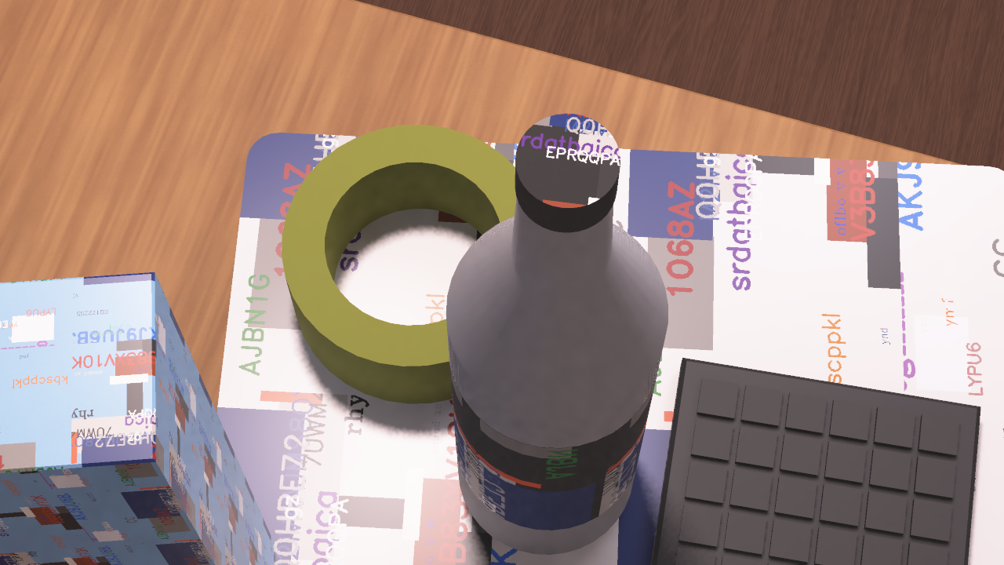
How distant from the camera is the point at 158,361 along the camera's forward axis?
52.3 centimetres

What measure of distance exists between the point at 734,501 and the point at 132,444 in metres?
0.35

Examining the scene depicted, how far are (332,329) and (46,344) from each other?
0.27 m

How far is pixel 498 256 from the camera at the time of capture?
604 mm

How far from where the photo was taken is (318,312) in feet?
2.59

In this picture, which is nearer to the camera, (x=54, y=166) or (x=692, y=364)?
(x=692, y=364)

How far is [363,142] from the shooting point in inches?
32.31

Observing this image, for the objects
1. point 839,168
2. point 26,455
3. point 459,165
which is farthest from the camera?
point 839,168

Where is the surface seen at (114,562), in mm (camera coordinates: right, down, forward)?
(-124, 89, 599)

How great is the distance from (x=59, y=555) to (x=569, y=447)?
7.09 inches

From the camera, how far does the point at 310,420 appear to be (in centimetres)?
82.2

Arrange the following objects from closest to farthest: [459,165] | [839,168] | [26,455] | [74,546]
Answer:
[26,455], [74,546], [459,165], [839,168]

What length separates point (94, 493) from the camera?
0.53 metres

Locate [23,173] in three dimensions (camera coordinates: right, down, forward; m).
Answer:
(-0.221, -0.051, 0.869)

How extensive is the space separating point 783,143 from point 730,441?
0.15 m

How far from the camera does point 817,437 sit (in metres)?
0.80

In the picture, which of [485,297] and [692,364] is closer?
[485,297]

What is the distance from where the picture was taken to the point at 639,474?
2.667 feet

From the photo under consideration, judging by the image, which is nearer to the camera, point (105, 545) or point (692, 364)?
point (105, 545)

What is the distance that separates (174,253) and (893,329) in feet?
1.07

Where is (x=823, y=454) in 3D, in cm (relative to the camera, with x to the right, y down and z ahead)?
(13.7, 7.3, 80.1)

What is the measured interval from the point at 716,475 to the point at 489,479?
0.12m

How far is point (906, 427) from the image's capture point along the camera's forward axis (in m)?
0.80
